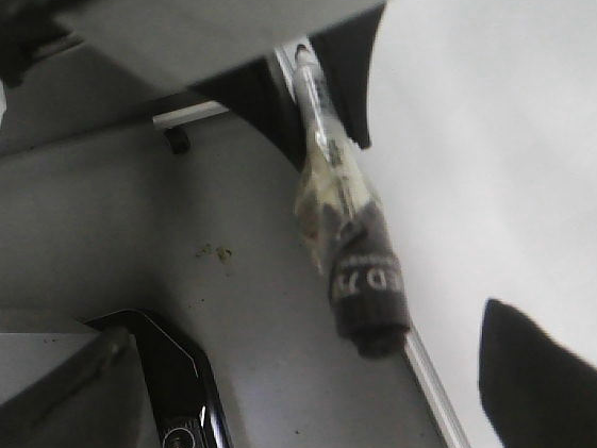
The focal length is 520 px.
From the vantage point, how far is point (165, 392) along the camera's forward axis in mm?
863

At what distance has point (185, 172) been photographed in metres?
1.178

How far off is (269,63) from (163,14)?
0.298ft

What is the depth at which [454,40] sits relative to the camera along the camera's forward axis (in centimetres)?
35.8

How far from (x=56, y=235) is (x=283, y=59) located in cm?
104.6

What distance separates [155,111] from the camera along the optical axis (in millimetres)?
1197

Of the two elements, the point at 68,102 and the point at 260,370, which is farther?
the point at 68,102

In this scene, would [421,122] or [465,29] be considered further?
[421,122]

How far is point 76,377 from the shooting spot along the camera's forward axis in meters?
0.090

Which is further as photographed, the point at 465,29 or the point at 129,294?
the point at 129,294

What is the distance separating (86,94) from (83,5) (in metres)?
1.131

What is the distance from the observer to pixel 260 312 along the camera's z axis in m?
1.053

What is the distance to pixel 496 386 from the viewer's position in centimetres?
10.9

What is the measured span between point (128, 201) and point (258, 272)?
1.078 feet

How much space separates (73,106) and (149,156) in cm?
18.3

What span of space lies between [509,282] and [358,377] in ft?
2.325

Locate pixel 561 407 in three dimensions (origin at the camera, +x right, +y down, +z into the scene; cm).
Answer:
(4.2, 2.9, 8.4)

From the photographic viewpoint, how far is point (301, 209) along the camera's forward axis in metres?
0.179

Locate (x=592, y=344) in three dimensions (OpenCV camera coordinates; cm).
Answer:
(16.7, 6.8, 30.0)

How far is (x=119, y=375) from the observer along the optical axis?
103 mm

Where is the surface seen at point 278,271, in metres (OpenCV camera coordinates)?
(-0.042, 0.099, 1.088)

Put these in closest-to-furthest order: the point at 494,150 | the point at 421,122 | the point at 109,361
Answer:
the point at 109,361, the point at 494,150, the point at 421,122

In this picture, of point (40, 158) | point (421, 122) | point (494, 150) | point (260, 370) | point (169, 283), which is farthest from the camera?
point (40, 158)
